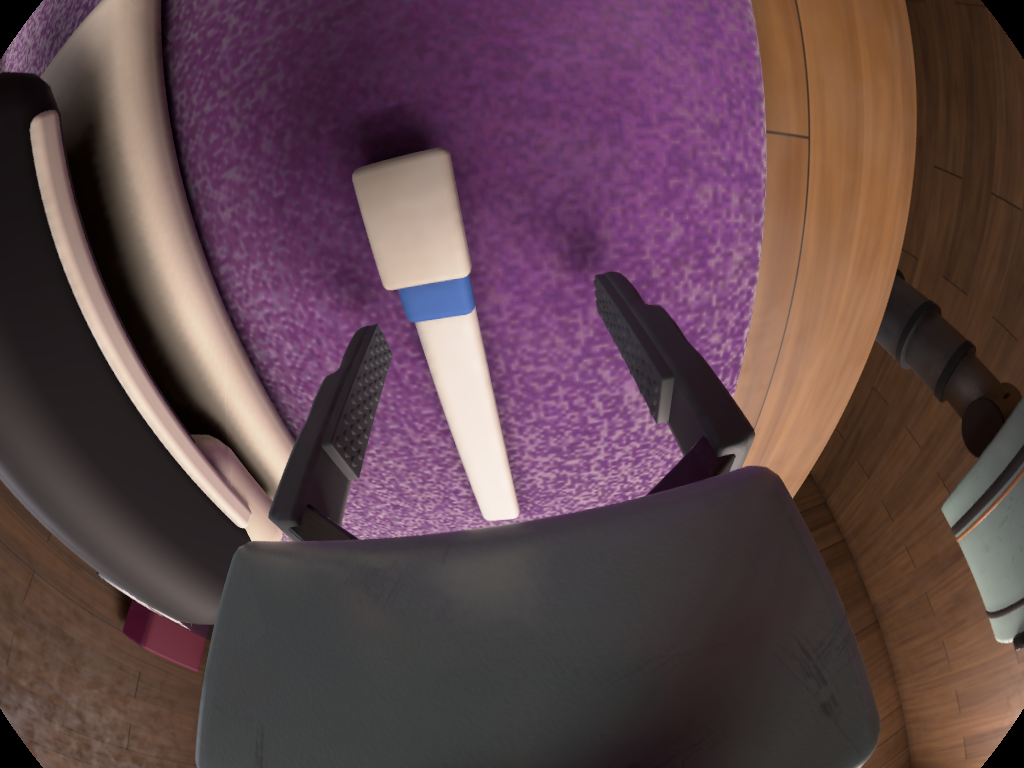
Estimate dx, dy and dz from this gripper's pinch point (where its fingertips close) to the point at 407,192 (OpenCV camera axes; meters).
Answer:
(-0.023, -0.033, -0.034)

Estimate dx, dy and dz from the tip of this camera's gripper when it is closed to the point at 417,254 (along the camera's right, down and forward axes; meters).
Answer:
(-0.022, -0.017, -0.020)

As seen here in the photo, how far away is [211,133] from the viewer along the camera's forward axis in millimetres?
87

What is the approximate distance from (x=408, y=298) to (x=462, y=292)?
0.020 m

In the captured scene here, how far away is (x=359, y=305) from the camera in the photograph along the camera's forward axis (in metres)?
0.145

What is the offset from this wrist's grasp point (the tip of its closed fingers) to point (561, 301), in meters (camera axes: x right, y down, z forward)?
(0.029, -0.009, 0.016)

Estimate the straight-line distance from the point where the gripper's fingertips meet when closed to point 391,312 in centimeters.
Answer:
4.6

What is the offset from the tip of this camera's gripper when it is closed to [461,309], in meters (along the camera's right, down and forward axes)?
(-0.010, -0.002, 0.001)

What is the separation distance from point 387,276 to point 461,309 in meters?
0.031

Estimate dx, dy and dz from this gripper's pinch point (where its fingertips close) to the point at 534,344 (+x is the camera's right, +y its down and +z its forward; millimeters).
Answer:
(19, 8, 29)

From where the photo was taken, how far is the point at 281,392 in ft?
0.573

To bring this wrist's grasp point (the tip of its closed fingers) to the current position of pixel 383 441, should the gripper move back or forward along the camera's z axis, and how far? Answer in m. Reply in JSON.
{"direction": "forward", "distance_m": 0.068}

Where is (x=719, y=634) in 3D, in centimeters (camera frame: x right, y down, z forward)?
(2.1, 2.5, 2.6)

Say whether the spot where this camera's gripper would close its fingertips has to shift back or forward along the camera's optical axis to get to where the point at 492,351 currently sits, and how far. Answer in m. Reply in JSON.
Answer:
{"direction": "forward", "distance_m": 0.031}

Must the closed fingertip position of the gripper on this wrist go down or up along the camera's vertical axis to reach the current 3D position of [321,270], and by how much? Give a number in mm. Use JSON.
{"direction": "up", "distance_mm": 22}

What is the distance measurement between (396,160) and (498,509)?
205 millimetres

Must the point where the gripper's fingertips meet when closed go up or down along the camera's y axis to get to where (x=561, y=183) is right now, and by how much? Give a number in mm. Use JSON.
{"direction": "up", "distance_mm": 46}

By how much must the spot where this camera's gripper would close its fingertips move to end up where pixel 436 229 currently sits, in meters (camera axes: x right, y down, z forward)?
(-0.015, -0.024, -0.025)

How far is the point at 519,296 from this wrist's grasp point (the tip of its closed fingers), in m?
0.021

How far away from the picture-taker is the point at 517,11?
75 millimetres
